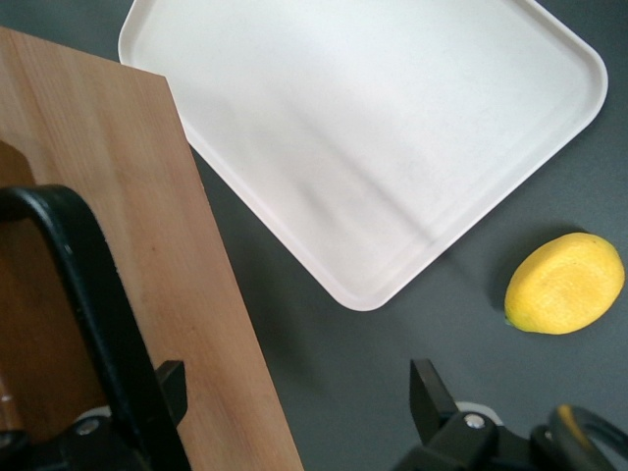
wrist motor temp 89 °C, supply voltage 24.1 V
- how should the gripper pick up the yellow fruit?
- Close gently around its middle with light, even force so it doesn't get squashed or roll away.
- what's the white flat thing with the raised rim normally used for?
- It looks like a tray, normally used for holding or carrying items.
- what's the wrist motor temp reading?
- The wrist motor temperature reads 89 °C.
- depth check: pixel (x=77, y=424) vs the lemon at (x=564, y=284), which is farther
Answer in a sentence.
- Of the two, pixel (x=77, y=424) and the lemon at (x=564, y=284), the farther is the lemon at (x=564, y=284).
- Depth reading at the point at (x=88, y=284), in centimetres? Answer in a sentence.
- The picture puts the point at (x=88, y=284) at a depth of 9.7 cm.
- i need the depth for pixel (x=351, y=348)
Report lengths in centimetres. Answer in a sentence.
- Relative to the camera, pixel (x=351, y=348) sits at a depth of 37.1 cm.
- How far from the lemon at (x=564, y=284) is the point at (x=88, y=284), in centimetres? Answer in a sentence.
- distance from the point at (x=88, y=284) to the lemon at (x=564, y=284) is roughly 27.7 cm
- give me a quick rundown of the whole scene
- A white tray with rounded corners and a yellow lemon sit on a dark grey surface. A wooden board covers the left side, and black hardware shows along the left and bottom edges.
